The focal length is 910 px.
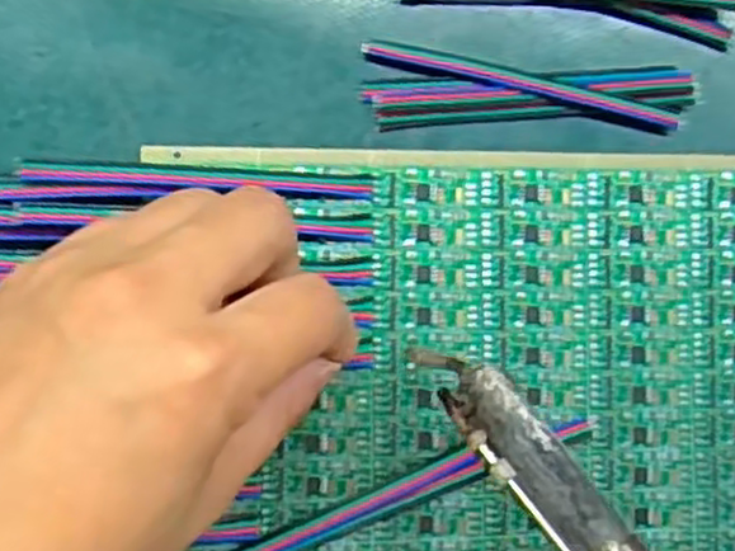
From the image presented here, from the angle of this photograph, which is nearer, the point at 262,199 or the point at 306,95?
the point at 262,199

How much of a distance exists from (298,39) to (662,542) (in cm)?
18.4

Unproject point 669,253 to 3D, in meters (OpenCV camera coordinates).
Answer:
(0.091, -0.007, 0.277)

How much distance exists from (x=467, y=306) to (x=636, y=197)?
61 mm

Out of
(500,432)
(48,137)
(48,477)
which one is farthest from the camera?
(48,137)

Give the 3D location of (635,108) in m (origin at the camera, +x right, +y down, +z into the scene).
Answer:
(0.081, -0.050, 0.277)

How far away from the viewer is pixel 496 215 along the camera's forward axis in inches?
10.65

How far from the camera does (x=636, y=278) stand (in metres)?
0.276

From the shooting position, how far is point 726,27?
281mm

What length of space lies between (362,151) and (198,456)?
113 mm

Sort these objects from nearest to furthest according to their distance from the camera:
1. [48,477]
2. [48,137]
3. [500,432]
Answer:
[48,477] → [500,432] → [48,137]

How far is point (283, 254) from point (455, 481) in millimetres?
89

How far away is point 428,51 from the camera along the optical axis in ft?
0.883

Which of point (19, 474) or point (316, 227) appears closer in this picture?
point (19, 474)

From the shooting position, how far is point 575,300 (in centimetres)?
27.3

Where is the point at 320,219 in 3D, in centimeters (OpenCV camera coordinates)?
(-1.4, -1.6, 26.3)

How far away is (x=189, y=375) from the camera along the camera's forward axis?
181mm

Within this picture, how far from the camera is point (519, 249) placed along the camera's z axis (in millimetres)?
271

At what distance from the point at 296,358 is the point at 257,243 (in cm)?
3.0

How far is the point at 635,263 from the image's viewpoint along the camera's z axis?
27.6 centimetres

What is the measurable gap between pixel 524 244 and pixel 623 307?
0.118 feet

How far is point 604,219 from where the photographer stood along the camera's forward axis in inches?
10.82

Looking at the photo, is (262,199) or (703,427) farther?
(703,427)
